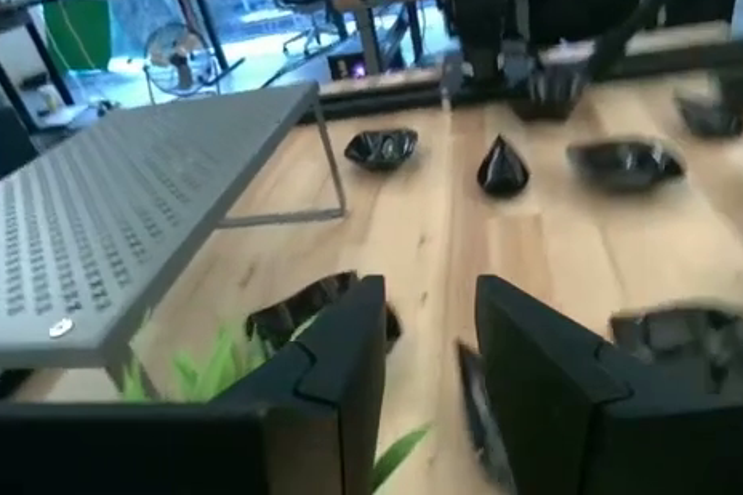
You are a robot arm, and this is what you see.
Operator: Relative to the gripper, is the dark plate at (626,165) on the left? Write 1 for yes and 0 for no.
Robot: 0
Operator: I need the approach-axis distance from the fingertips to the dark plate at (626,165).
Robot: The dark plate at (626,165): 349 mm.
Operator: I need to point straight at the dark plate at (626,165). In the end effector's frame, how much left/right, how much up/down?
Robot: It's 202 mm right and 63 mm down in the gripper's frame.
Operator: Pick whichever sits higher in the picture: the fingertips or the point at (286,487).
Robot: The fingertips are higher in the picture.
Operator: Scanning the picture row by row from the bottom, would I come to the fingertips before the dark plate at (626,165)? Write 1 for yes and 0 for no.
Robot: 1.
